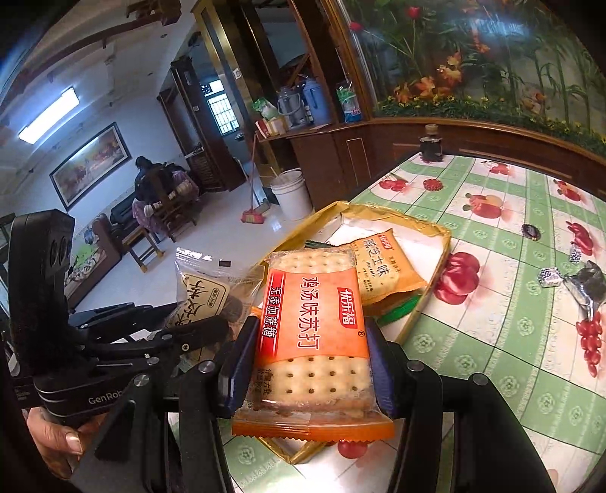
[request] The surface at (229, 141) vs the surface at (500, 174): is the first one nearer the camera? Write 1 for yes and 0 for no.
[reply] 0
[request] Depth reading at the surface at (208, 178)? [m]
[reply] Around 3.71 m
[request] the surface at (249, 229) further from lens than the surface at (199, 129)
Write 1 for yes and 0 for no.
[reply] 0
